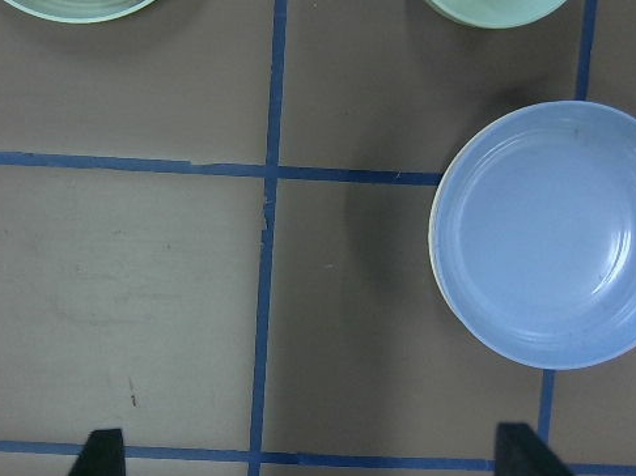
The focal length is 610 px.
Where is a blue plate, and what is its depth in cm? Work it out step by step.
Position in the image: (552, 213)
Edges: (551, 102), (551, 368)
Apparent span = 368 - 102 = 266 px
Physical span ~ 20.4 cm
Depth = focal length * physical span / apparent span = 610 * 20.4 / 266 = 46.8 cm
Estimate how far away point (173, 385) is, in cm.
50.7
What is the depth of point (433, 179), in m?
0.49
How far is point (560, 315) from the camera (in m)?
0.49
